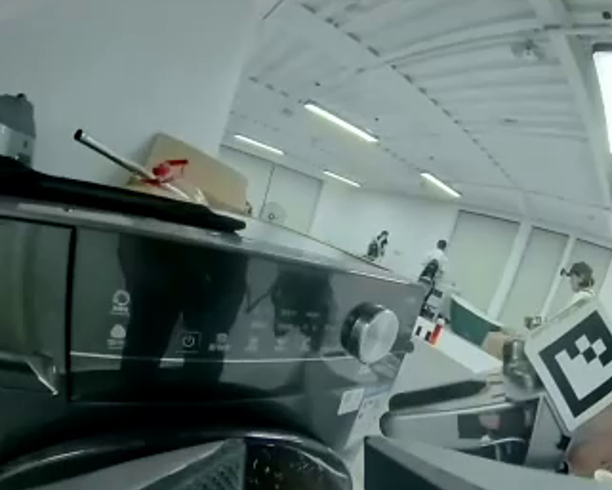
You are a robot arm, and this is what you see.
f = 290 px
Query: What distance separates the control panel at (x=174, y=311) from the camera (m)?
Result: 0.19 meters
Query: Which has the larger distance to the camera, pixel (x=387, y=54) or pixel (x=111, y=363)?
Result: pixel (x=387, y=54)
Query: is pixel (x=296, y=132) more distant from the lens than pixel (x=529, y=174)
Result: yes
Query: Please tell me the depth of pixel (x=61, y=347) as seen from the camera. Measure in m.
Result: 0.15 meters
Query: Depth to pixel (x=286, y=79), please. Measure in m.
Result: 3.57 meters
Query: How far does the camera sit from pixel (x=222, y=54) (m)?
Result: 1.52 meters
Query: How far is pixel (x=529, y=174) away from pixel (x=296, y=132) (m)?
Result: 3.88 meters
Query: what is distance between pixel (x=61, y=347) and the control panel at (x=174, y=311)
Measure in m.
Result: 0.09 meters
